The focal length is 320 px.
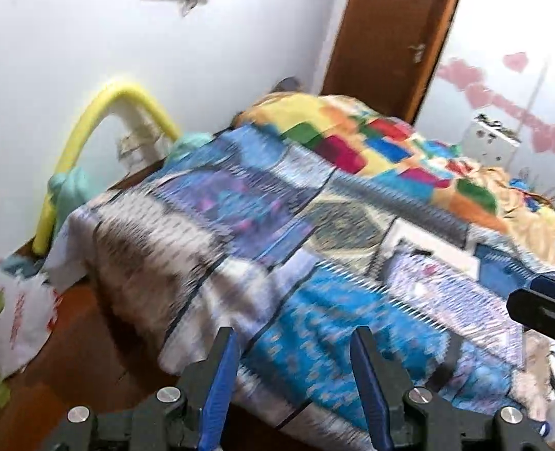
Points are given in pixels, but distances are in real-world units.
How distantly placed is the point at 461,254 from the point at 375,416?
662 millimetres

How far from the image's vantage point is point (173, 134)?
4.327ft

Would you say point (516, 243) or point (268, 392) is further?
point (516, 243)

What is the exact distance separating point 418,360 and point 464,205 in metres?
0.49

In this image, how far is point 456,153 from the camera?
1227 mm

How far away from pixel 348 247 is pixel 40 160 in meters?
1.00

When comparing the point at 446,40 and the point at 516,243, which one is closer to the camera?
the point at 516,243

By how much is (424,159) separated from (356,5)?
2284mm

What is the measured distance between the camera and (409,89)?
254.6 centimetres

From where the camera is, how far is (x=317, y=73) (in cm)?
284.2

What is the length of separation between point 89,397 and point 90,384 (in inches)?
1.45

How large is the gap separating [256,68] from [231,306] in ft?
6.03

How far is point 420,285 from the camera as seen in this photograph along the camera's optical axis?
505mm

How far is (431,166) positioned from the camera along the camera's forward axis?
1001 mm

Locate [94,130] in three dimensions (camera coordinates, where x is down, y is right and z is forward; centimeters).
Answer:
(-37.0, -68.2, 99.8)

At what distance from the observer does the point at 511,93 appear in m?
1.67

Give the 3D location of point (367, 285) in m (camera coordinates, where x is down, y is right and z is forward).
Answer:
(0.094, 0.144, 0.484)

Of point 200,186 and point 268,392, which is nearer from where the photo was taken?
point 268,392

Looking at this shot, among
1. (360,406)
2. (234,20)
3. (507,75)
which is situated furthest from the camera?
(507,75)

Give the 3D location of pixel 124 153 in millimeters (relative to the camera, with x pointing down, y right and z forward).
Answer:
(-316, -651, 1204)

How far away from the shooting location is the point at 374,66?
2594 mm

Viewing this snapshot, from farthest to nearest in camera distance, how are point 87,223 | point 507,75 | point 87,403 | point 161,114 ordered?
point 507,75
point 161,114
point 87,403
point 87,223

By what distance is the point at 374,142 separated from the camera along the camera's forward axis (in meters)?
0.97
